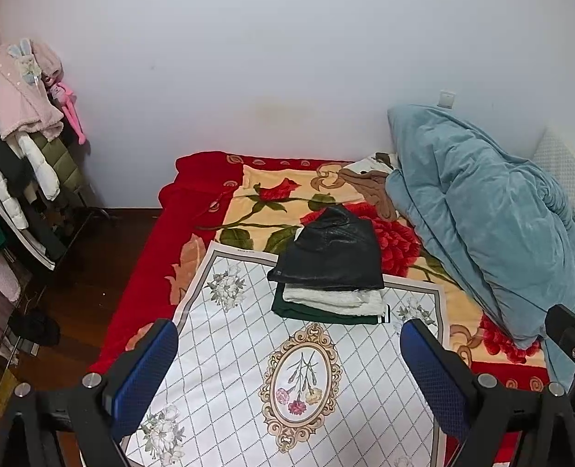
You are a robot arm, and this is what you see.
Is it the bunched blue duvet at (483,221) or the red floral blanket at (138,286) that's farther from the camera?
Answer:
the red floral blanket
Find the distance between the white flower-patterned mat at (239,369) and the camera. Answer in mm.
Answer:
682 mm
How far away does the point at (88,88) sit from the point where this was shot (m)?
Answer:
1.129 m
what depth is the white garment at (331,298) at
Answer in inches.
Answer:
27.6 in
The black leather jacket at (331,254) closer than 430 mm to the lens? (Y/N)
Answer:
N
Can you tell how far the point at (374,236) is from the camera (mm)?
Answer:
727 mm
